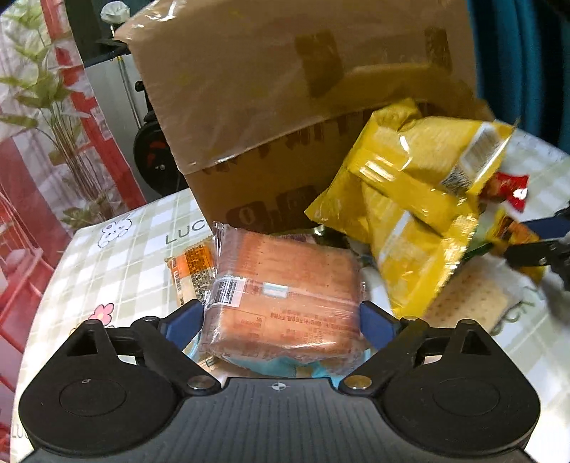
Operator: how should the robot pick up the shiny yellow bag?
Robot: grip it gently by an edge so the bag doesn't burst or its contents get crushed.
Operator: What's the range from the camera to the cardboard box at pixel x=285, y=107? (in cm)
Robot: 17.3 centimetres
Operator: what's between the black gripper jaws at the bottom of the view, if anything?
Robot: a shiny copper-orange wrapped packet
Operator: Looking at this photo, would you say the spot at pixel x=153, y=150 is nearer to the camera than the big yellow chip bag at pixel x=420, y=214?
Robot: No
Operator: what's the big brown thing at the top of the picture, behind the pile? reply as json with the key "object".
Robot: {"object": "cardboard box"}
